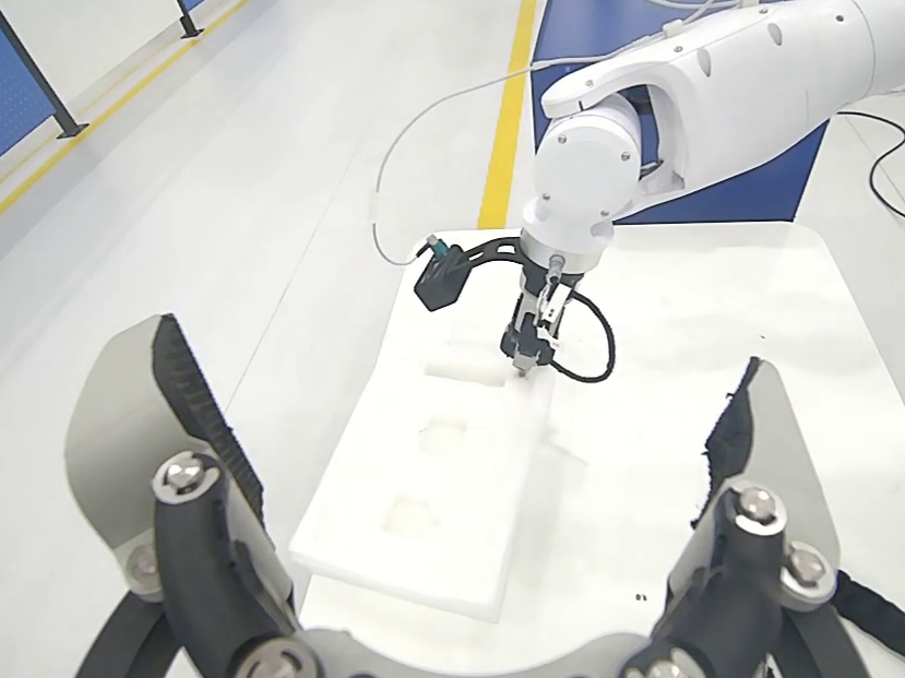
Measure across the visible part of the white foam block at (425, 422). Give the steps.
Real span ≈ 20.2 cm
Opposite edges: (358, 403), (533, 453)
Span in the image = √((533 - 358)² + (453 - 403)²) = 182 px
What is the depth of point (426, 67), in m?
2.798
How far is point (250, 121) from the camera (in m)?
2.651
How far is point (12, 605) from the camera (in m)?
1.131
